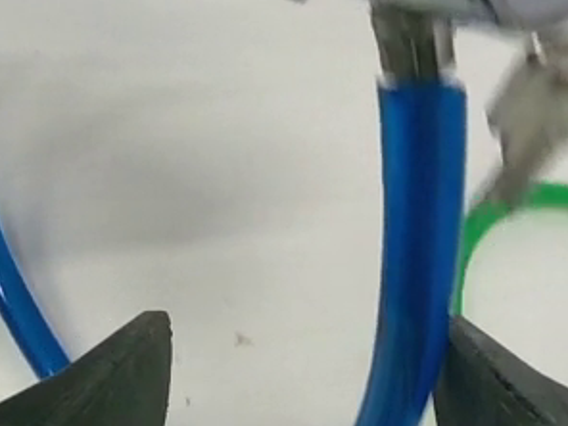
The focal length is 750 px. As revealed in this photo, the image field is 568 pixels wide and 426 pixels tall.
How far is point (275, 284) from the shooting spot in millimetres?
303

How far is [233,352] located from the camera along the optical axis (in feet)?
0.930

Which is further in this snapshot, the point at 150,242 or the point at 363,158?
the point at 363,158

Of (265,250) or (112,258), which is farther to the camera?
(265,250)

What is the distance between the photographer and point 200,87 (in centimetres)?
34.1

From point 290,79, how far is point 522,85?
0.900 feet

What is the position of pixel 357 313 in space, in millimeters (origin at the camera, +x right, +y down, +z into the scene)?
(31, 42, 309)

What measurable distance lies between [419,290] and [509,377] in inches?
0.79

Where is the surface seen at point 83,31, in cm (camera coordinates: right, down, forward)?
(-8.8, -8.0, 33.5)

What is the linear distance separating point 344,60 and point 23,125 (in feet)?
0.525

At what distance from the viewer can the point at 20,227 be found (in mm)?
281

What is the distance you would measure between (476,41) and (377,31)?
34.1cm

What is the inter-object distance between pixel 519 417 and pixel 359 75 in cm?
30.2

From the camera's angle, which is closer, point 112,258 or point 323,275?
point 112,258

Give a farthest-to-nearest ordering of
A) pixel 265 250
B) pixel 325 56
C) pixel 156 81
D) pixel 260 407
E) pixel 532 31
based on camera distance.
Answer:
pixel 325 56, pixel 156 81, pixel 265 250, pixel 260 407, pixel 532 31

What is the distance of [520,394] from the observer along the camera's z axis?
0.098m

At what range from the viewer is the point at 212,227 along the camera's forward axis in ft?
1.008

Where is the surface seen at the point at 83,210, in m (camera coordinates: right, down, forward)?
(-0.077, -0.001, 0.292)

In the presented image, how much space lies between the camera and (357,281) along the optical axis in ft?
1.042

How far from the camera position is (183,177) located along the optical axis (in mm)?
314

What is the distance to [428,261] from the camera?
11.5 cm

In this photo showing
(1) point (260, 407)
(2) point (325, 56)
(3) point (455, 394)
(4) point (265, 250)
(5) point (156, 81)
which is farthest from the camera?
(2) point (325, 56)

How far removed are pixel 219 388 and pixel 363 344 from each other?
0.210ft
